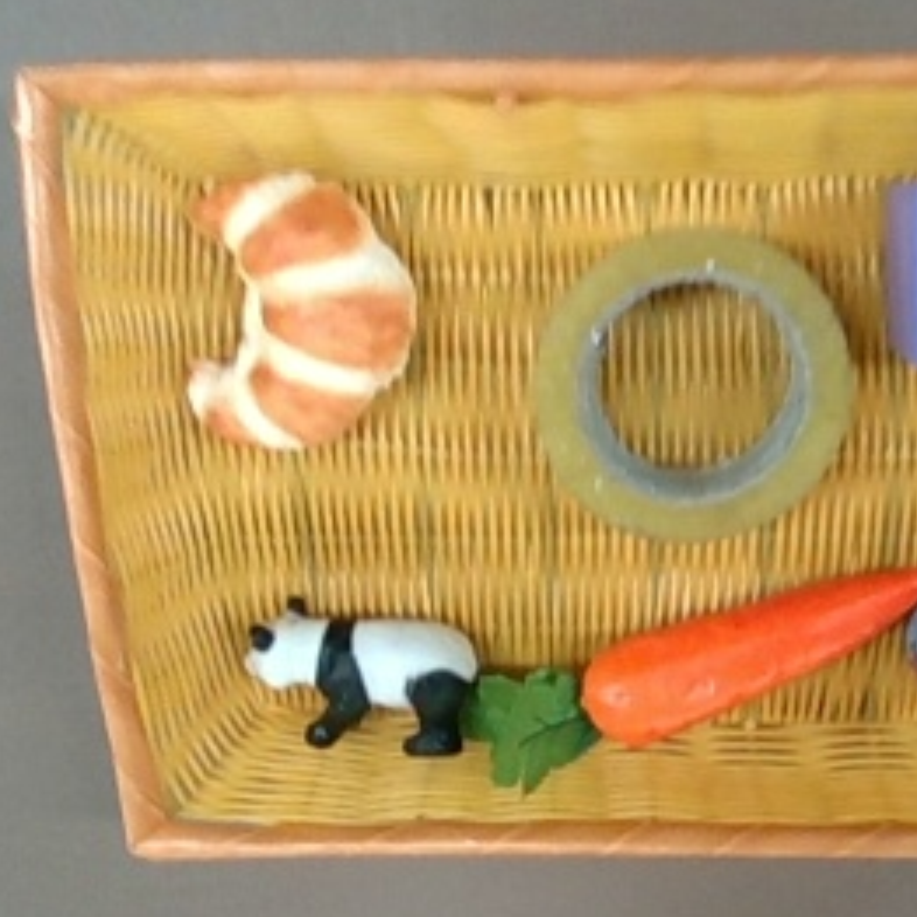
> Is the tape broader than 0.2 meters? Return a boolean.
False
> Determine whether the tape must move left or right to become horizontally centred in the image.
left
